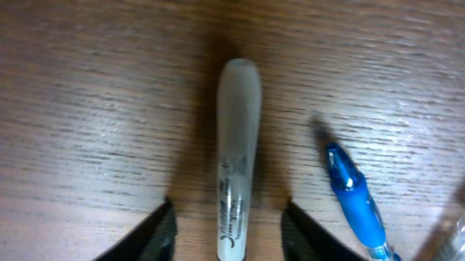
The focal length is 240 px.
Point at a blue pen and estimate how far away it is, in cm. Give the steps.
Location: (349, 187)
Endpoints: (343, 210), (372, 198)
Size in the image = √((372 - 343)² + (210 - 198)²) = 31 px
True size ≈ 1.0 cm
Distance = focal length · true size / size in the image = 240 · 1.0 / 31 = 7.7 cm
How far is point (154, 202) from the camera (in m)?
0.095
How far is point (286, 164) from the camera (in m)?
0.082
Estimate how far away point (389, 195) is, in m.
0.092
